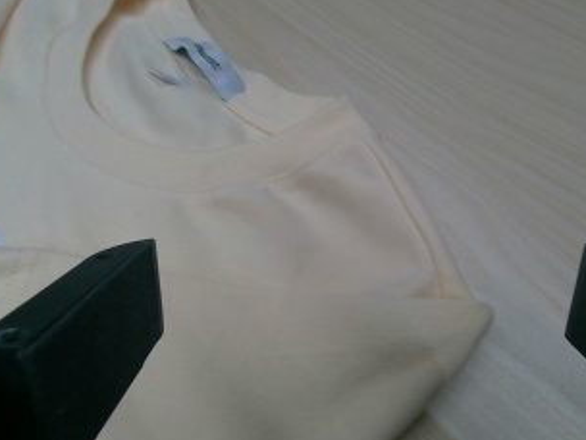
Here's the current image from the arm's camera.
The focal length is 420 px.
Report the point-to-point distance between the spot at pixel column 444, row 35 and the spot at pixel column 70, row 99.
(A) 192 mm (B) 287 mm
A
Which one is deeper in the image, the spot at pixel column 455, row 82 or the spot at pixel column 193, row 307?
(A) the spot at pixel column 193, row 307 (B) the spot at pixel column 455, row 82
B
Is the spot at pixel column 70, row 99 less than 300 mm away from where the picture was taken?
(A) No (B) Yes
B
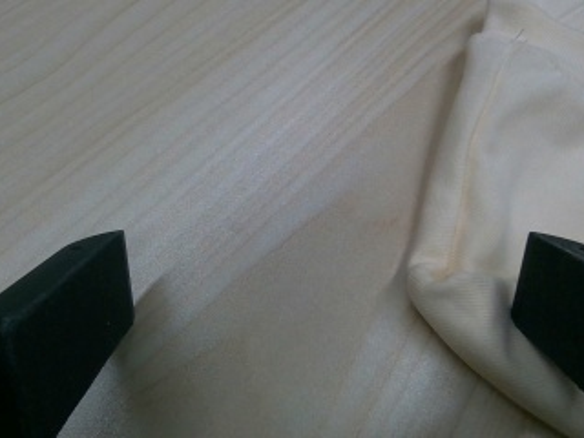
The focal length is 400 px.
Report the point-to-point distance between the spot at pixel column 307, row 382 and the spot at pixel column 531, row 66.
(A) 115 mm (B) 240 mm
A
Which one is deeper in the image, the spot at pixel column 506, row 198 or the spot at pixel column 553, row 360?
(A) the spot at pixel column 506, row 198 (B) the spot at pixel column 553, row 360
A
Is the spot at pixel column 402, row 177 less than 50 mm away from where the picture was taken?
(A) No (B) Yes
A
